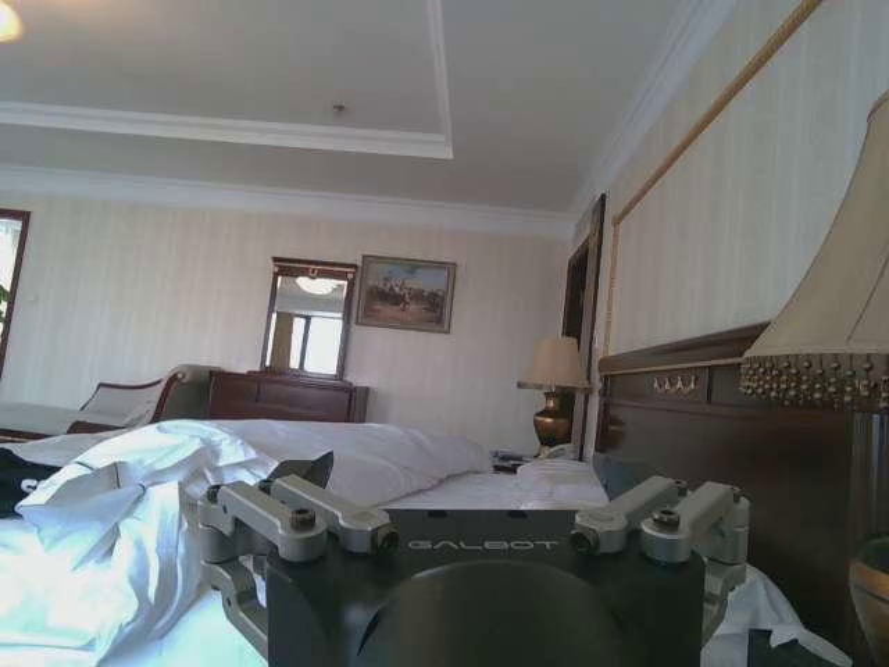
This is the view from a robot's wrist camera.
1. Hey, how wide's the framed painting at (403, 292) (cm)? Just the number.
77
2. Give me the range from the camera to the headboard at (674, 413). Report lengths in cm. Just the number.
172
